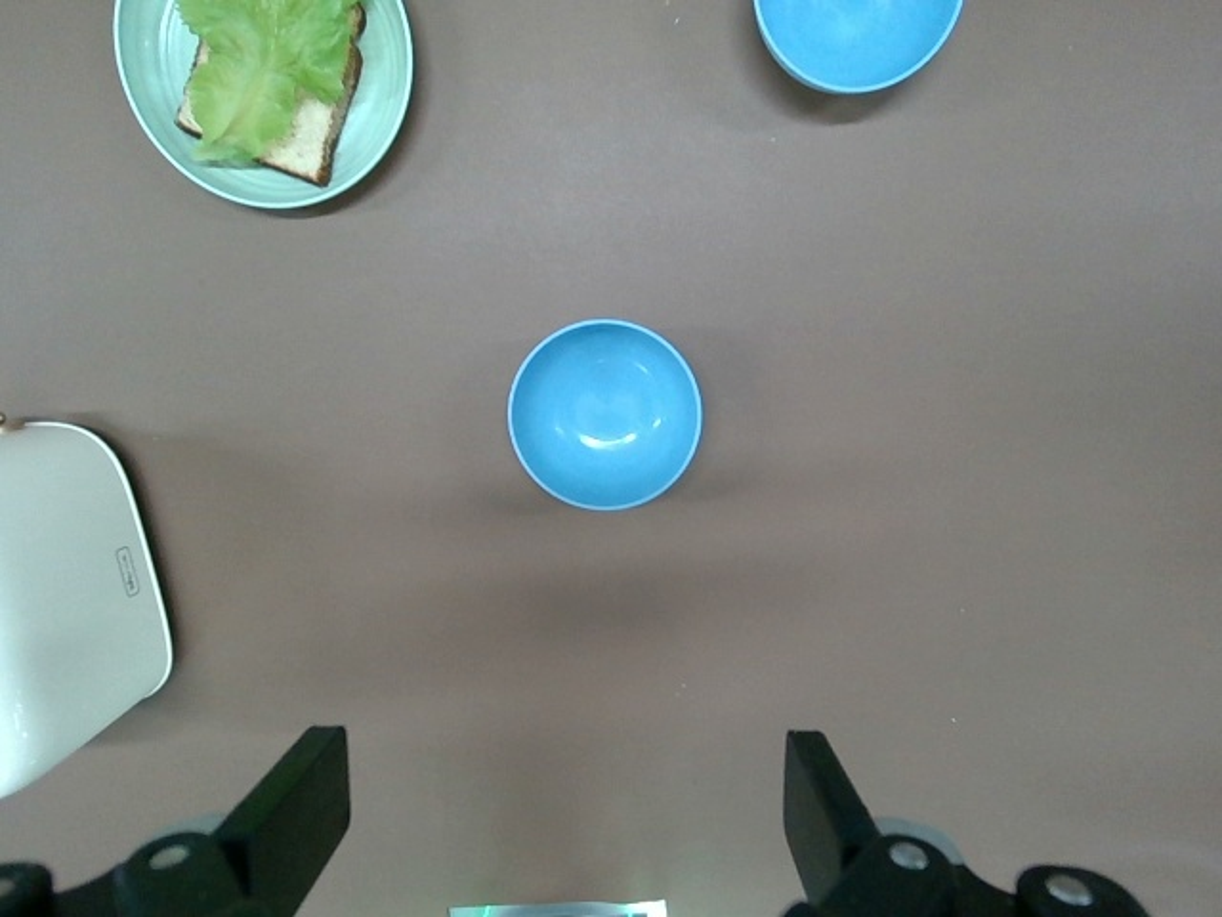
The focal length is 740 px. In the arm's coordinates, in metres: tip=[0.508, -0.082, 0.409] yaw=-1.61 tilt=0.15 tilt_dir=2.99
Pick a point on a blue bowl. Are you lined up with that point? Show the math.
Blue bowl: at (604, 400)
Where the gripper would land: (611, 425)
Gap right in the image: about -0.005 m
Gap up in the image: about 0.019 m
Image right, in the arm's axes = (cos(yaw), sin(yaw)) = (cos(-1.61), sin(-1.61)) = (-0.039, -0.999)
Image up, in the arm's axes = (-sin(yaw), cos(yaw)) = (0.999, -0.039)
Move = gap right * image right + gap up * image up = -0.005 * (-0.039, -0.999) + 0.019 * (0.999, -0.039) = (0.019, 0.004) m
Target = tip + move = (0.508, -0.082) + (0.019, 0.004) = (0.527, -0.078) m
Length of the move = sqrt(0.019^2 + 0.004^2) = 0.019 m
Lined up (within 0.02 m)? 0.019 < 0.02, so yes
